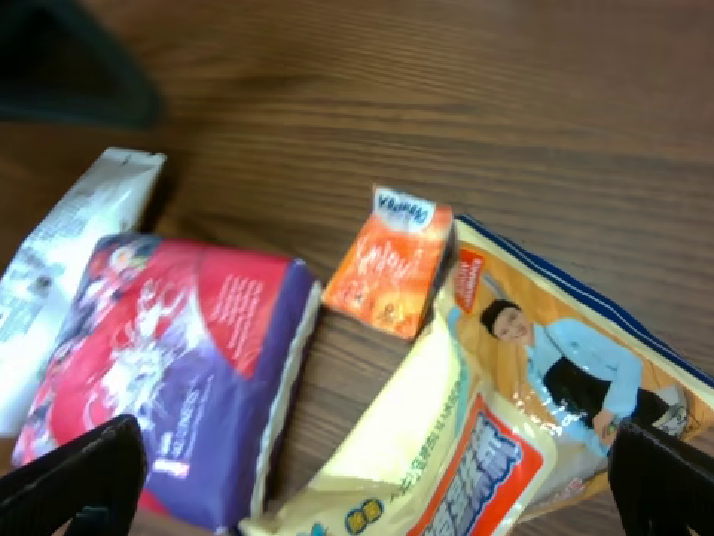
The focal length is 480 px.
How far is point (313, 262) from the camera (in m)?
0.29
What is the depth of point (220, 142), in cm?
33.0
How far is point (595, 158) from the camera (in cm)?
27.8
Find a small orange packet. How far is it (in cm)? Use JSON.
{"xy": [381, 283], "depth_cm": 25.3}
